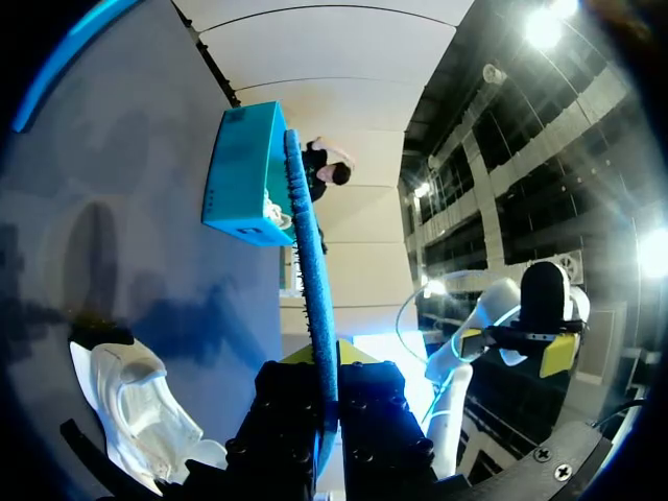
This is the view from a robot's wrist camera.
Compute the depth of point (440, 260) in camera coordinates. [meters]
Approximately 5.61 m.

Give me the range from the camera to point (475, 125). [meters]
Approximately 3.50 m.

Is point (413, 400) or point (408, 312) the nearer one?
Point (413, 400).

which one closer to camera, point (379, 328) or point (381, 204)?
Point (379, 328).

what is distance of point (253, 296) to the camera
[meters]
Approximately 0.69 m.

